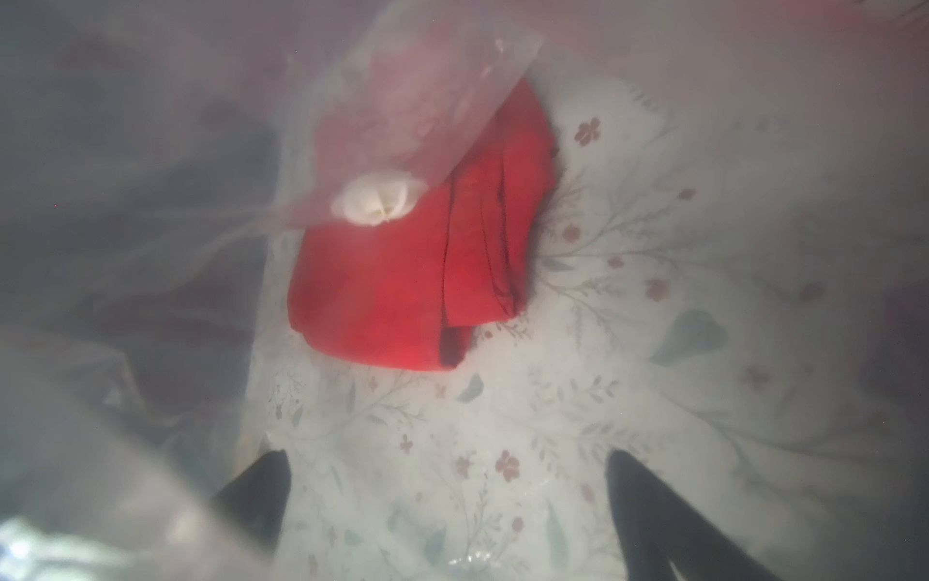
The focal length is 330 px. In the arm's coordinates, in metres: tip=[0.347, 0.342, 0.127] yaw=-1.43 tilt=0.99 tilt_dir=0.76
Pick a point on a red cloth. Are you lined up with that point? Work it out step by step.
Red cloth: pixel (395, 287)
Spot straight below the gripper: (593, 434)
Gap right in the image ≈ -0.121 m
Gap up in the image ≈ 0.091 m
Image right, in the arm's axes = (cos(yaw), sin(yaw)) = (cos(-1.43), sin(-1.43)) = (0.140, -0.990)
Image up, in the arm's axes = (-sin(yaw), cos(yaw)) = (0.990, 0.140)
Move = gap right × image right + gap up × image up = -0.121 × (0.140, -0.990) + 0.091 × (0.990, 0.140) = (0.073, 0.133) m
New position = tip + move = (0.347, 0.342) + (0.073, 0.133) = (0.420, 0.475) m
Length of the move = √(0.073² + 0.133²) = 0.152 m
Lined up (within 0.02 m)? 0.152 ≥ 0.02, so no
